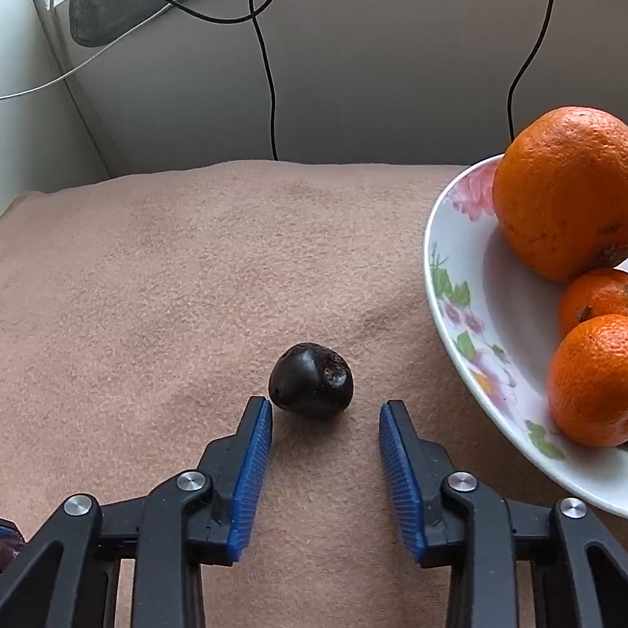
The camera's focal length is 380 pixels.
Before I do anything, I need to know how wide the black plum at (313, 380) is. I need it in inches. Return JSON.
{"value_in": 1.0}

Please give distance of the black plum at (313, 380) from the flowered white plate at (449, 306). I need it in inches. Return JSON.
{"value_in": 1.9}

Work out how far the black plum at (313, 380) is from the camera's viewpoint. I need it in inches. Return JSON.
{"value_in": 4.5}

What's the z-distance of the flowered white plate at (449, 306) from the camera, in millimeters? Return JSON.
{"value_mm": 116}

